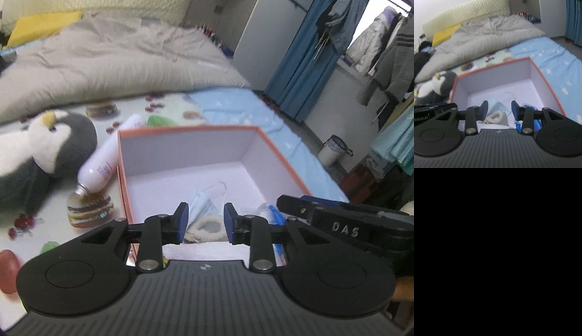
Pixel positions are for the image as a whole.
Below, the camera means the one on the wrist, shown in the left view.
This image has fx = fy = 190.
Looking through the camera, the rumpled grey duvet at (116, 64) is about 19.6 inches away.
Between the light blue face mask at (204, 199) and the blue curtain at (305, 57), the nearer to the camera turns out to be the light blue face mask.
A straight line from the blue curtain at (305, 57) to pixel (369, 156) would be 50.3 inches long.
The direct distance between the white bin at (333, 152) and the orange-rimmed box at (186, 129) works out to 73.9 inches.
